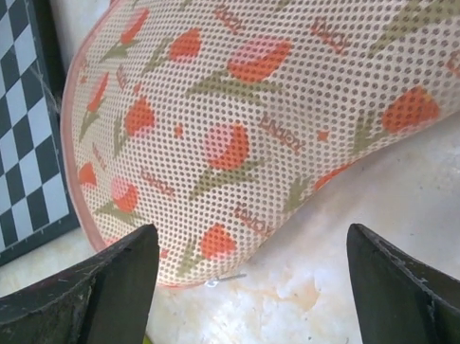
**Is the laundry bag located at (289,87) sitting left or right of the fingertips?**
That's right.

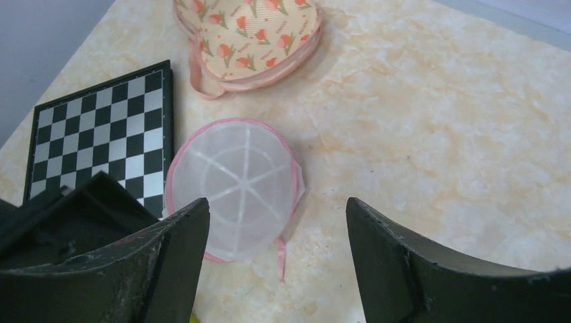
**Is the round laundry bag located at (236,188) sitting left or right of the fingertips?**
That's left.

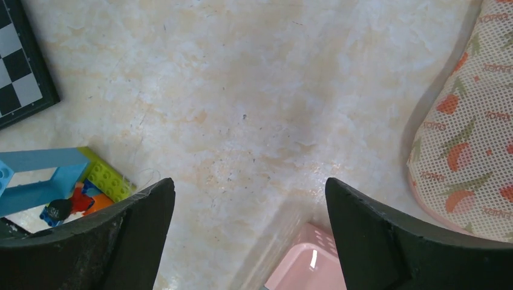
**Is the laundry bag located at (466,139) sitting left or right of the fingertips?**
That's right.

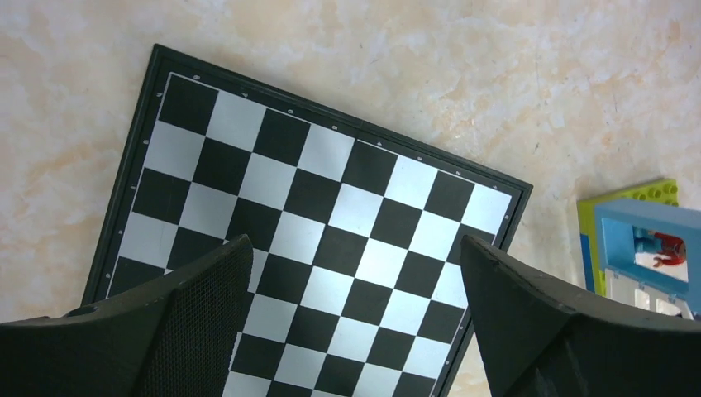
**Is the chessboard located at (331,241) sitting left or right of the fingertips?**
That's left.

